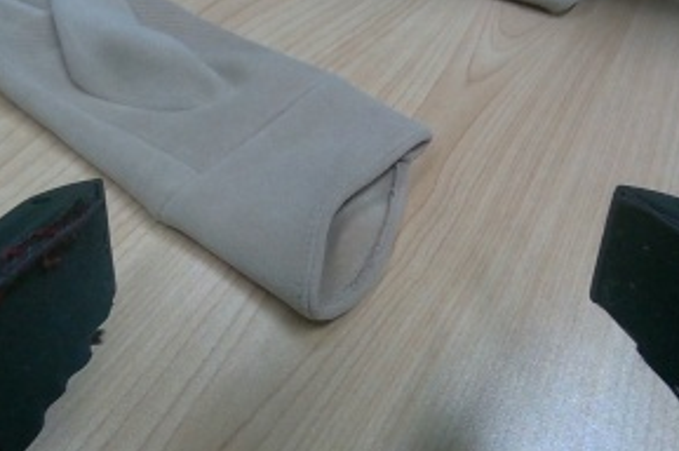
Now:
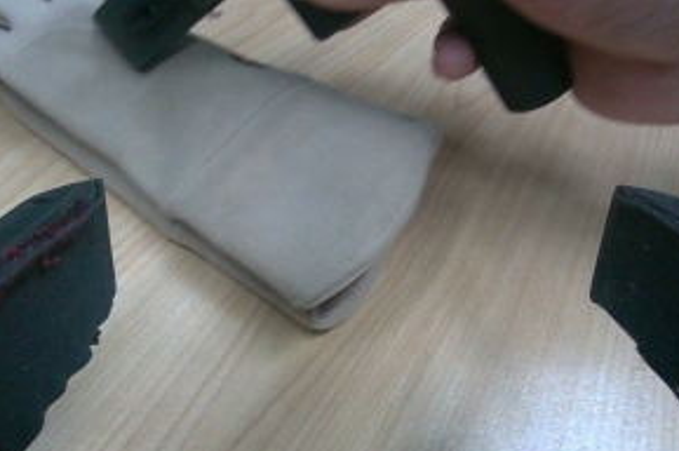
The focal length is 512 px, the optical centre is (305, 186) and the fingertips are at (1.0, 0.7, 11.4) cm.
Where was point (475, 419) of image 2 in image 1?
[487, 418]
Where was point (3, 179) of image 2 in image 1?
out of view
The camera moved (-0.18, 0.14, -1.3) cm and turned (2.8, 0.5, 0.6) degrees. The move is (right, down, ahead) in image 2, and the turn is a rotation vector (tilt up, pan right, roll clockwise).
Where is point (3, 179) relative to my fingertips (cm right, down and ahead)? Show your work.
Same point in image 1: out of view, so can't triangulate
Depth ≈ 18.4 cm
Right of the camera ≈ -11.0 cm
Down from the camera ≈ -0.2 cm
From the fingertips = (right, down, depth) - fingertips = (-11.0, -0.2, 18.4) - (1.0, 0.7, 11.4) = (-12.0, -0.9, 7.0) cm
Would closing now pinch that exact spot? no
